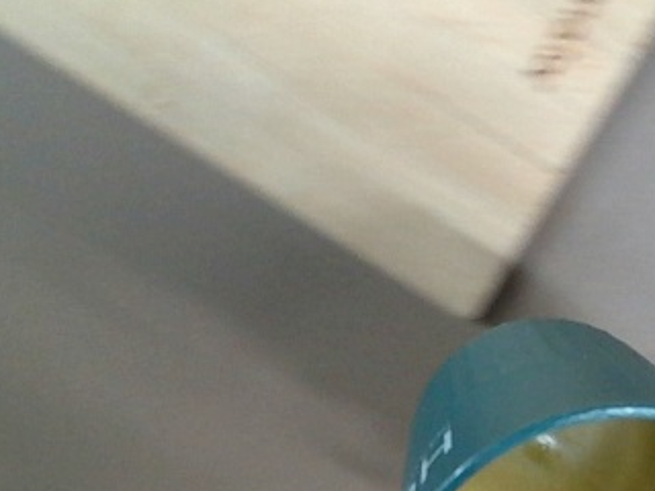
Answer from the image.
camera depth of the cutting board at (408, 19) (inches): 11.3
distance the cup at (516, 389) to the cutting board at (408, 19) (inches): 7.0
the cup at (516, 389) depth from viewpoint (inches): 5.8
point (54, 440) or point (473, 172) farther away: point (54, 440)
point (586, 158) distance from viewpoint (inches): 11.1
point (66, 455) range from camera (inches): 14.3
